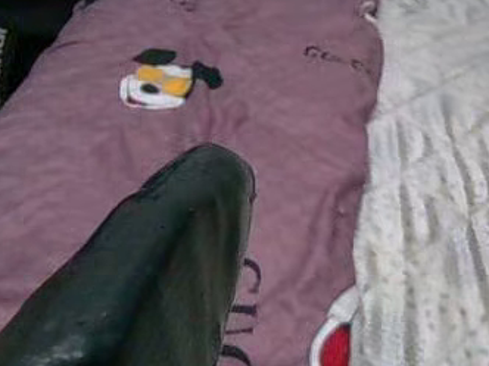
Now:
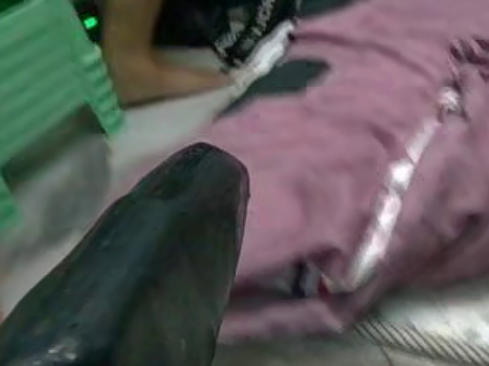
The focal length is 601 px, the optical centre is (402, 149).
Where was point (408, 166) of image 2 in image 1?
out of view
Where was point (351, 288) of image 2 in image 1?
out of view
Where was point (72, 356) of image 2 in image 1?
on the gripper
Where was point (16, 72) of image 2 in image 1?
out of view
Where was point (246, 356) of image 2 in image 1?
out of view
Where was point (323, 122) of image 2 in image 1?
out of view
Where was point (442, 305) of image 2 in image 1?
out of view
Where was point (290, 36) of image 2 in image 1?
out of view
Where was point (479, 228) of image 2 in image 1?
out of view
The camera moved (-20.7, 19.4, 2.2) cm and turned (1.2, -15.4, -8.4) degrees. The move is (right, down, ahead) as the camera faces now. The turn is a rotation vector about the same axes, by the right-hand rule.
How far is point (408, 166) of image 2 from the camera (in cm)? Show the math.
Match in image 1: out of view, so can't triangulate
Estimated depth ≈ 31.6 cm
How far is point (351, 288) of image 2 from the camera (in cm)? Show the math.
Match in image 1: out of view, so can't triangulate
Estimated depth ≈ 29.3 cm
